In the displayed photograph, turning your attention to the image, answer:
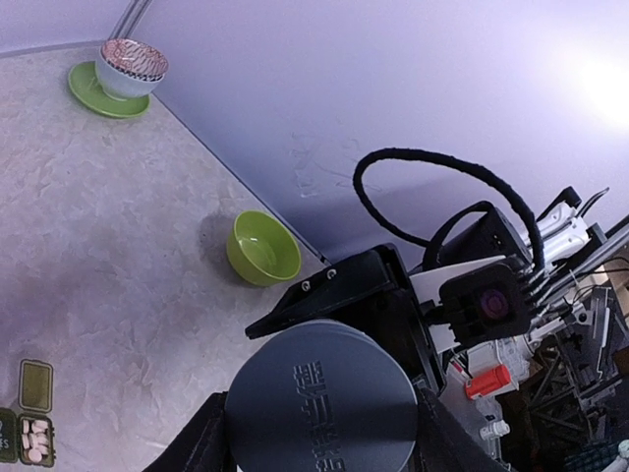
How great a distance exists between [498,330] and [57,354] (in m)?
0.329

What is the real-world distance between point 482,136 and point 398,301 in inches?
19.06

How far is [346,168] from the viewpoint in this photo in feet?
2.083

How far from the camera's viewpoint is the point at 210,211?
497 millimetres

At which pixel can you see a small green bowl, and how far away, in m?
(264,248), 0.510 m

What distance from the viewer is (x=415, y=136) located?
0.576 metres

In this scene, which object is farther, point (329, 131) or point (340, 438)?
point (329, 131)

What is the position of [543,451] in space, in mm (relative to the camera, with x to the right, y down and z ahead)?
(1865, 1764, 2033)

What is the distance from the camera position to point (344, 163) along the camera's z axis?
63.1 centimetres

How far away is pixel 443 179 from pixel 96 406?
61.1 centimetres

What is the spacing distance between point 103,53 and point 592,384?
13.546ft

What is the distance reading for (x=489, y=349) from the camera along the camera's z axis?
77.9 cm

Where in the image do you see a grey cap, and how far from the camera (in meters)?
(322, 393), 0.080 meters

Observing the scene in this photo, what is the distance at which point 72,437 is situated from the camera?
0.201 meters

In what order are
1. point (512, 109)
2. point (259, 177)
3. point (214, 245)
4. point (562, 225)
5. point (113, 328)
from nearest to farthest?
point (113, 328)
point (562, 225)
point (214, 245)
point (512, 109)
point (259, 177)

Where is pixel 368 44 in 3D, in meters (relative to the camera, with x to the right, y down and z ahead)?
(0.089, -0.324, 0.523)

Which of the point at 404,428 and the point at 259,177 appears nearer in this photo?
the point at 404,428

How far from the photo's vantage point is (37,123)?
13.18 inches

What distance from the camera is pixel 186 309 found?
36.9 centimetres
